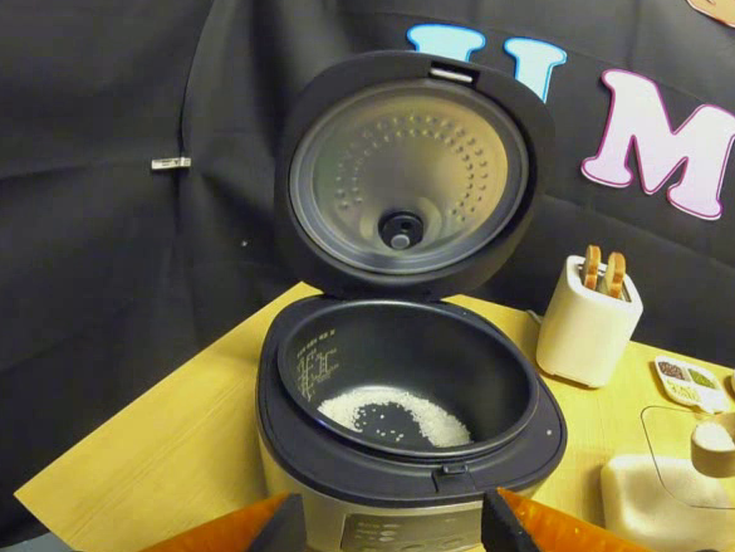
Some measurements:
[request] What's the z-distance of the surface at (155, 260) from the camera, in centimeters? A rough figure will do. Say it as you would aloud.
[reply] eighty-three centimetres
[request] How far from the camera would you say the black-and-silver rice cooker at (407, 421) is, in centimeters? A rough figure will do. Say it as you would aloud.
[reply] thirty-seven centimetres
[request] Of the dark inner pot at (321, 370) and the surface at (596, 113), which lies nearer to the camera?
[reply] the dark inner pot at (321, 370)
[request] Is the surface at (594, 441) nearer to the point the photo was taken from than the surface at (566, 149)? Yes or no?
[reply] yes
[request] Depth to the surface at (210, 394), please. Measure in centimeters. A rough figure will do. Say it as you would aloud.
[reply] forty-four centimetres
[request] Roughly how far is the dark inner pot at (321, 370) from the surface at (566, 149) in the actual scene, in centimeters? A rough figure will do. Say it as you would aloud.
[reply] sixty-five centimetres
